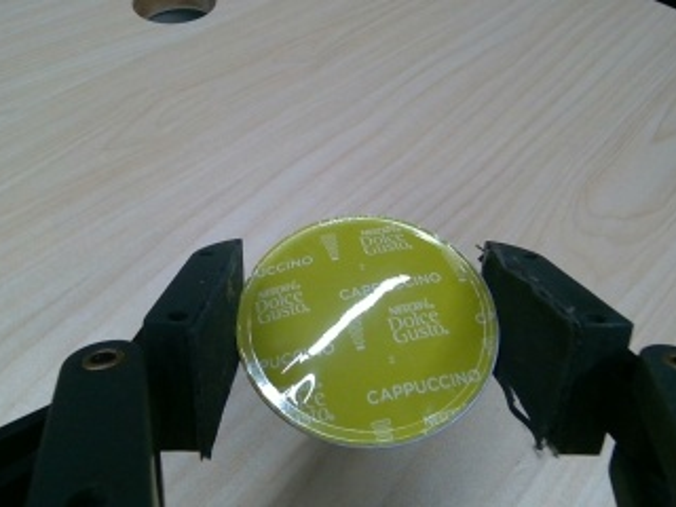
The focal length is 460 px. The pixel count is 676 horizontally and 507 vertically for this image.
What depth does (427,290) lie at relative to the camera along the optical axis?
0.090 m

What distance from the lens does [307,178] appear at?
0.203 metres

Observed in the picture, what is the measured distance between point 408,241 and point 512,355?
0.030 meters

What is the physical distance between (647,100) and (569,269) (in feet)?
0.456

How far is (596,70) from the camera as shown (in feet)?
0.882

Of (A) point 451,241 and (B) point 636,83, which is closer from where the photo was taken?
(A) point 451,241

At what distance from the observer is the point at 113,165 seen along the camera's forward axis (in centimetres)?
19.9

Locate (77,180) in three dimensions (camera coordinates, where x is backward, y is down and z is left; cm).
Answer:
(-19.2, -3.1, 11.2)

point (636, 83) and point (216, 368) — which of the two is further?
point (636, 83)

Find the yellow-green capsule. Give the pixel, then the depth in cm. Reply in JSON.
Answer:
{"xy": [366, 328], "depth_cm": 8.6}

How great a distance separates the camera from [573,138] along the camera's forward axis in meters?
0.234

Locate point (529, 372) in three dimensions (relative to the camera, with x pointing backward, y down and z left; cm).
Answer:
(-8.4, 2.2, -3.5)

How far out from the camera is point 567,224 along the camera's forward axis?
0.659 ft

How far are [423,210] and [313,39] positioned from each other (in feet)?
0.443

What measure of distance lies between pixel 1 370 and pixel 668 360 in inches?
7.00

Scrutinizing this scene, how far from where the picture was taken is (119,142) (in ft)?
0.679

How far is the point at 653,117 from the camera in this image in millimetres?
249
